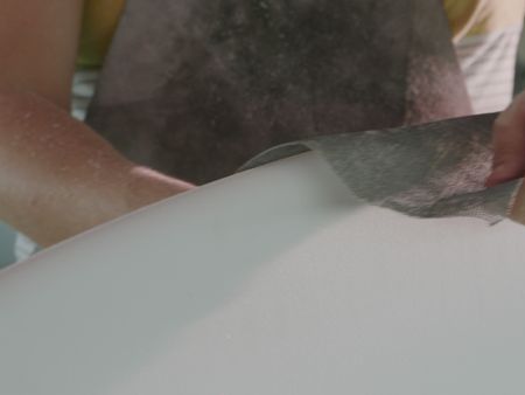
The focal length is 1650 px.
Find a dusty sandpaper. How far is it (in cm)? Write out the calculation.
Location: (414, 167)
Opposite edges: (246, 163), (519, 181)
Size in the image = √((519 − 246)² + (181 − 163)²) = 274 px
True size ≈ 22.0 cm
Depth = focal length × true size ÷ size in the image = 1650 × 22.0 ÷ 274 = 132.5 cm
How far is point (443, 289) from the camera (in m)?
1.388
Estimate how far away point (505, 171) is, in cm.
132.9
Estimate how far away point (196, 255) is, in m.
1.259
